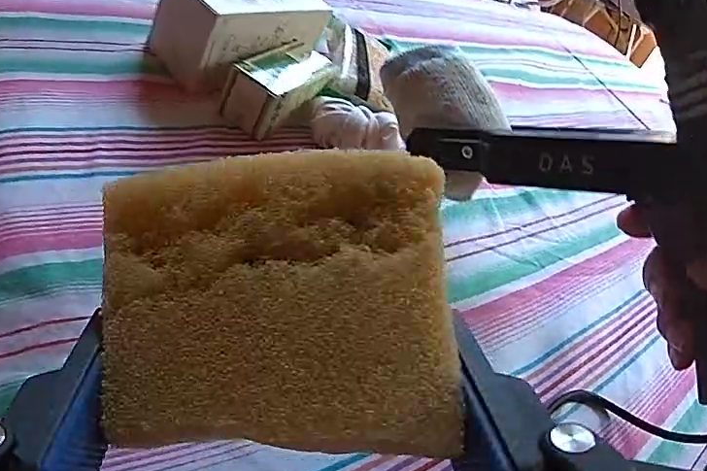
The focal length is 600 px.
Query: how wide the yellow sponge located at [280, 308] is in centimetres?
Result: 6.5 centimetres
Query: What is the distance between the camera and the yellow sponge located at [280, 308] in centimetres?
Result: 10.7 centimetres
